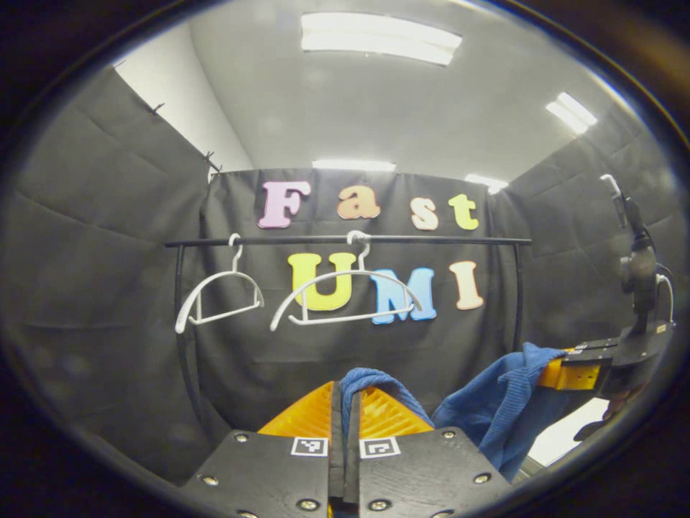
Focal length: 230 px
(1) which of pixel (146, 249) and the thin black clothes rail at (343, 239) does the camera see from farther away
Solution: Probably pixel (146, 249).
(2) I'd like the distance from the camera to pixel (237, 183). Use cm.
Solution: Looks like 127.5 cm.
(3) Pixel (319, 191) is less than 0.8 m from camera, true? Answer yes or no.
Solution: no
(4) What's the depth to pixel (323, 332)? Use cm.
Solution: Around 97.6 cm.
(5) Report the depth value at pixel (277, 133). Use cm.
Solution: Around 236.7 cm.
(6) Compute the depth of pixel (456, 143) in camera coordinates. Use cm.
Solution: I'd estimate 212.1 cm.
